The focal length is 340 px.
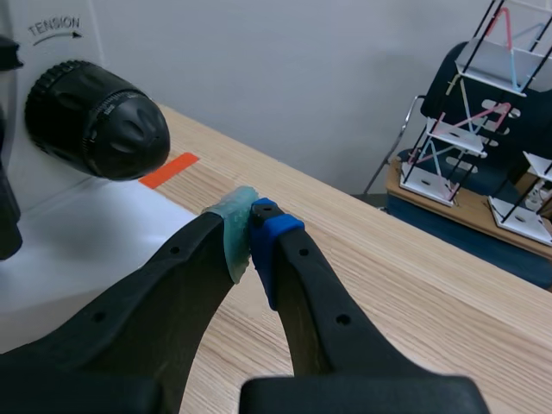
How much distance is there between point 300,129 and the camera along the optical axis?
1262mm

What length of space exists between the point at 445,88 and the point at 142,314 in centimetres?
110.4

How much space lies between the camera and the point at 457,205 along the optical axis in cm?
97.9

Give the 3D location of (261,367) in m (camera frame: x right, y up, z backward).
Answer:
(-0.014, -0.111, -0.229)

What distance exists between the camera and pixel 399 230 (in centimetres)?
37.5

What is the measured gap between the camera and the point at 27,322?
18.3 centimetres

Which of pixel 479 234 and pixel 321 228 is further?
pixel 479 234

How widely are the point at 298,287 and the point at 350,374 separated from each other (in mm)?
26

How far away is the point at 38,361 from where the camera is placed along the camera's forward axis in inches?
2.14

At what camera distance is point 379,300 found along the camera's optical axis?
0.295m

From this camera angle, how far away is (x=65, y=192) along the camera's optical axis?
213mm

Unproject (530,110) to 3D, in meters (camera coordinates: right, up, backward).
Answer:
(0.727, 0.276, -0.971)

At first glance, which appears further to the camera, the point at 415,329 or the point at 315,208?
the point at 315,208

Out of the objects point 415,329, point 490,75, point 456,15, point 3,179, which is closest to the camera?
point 3,179

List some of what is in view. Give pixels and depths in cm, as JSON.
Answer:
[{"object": "smaller fine knob", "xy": [146, 131], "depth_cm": 16.8}]

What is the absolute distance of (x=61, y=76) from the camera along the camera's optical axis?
165 mm

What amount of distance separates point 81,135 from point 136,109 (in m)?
0.029

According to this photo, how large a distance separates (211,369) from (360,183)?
1241mm
